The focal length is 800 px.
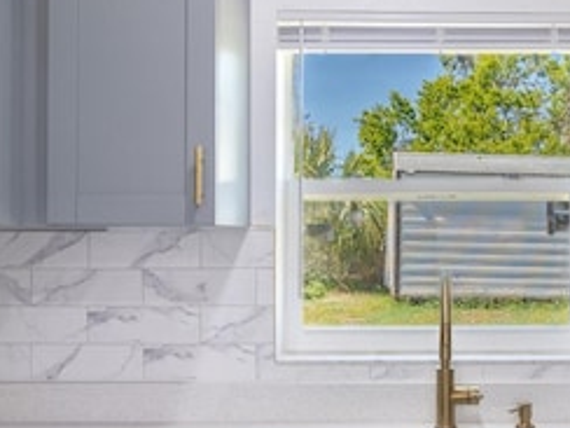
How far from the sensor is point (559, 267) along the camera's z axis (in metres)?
2.20

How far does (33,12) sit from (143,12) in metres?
0.26

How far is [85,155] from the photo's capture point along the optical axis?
1.88 m

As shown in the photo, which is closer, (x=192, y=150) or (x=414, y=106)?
(x=192, y=150)

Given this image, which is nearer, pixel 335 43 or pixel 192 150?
pixel 192 150

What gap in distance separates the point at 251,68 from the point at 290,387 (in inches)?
33.9

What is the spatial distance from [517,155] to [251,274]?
817 millimetres

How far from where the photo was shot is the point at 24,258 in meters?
2.24

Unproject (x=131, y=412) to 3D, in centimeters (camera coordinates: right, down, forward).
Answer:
(-41, 54, 217)

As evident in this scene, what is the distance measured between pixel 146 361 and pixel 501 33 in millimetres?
1320

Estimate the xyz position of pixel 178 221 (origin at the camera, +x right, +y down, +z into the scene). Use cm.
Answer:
(-23, 2, 185)

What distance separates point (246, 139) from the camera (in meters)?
2.15

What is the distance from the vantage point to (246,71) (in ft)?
7.12

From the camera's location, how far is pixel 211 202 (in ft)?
6.07

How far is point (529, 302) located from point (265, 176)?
819 mm

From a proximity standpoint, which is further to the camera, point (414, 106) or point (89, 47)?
point (414, 106)

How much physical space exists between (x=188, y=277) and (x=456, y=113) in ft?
2.88

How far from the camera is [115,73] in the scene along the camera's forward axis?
1889 millimetres

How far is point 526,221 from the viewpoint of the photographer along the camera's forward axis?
2223 mm

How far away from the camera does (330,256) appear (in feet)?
7.46

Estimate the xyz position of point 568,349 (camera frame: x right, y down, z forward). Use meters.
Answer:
(0.80, 0.38, 2.16)
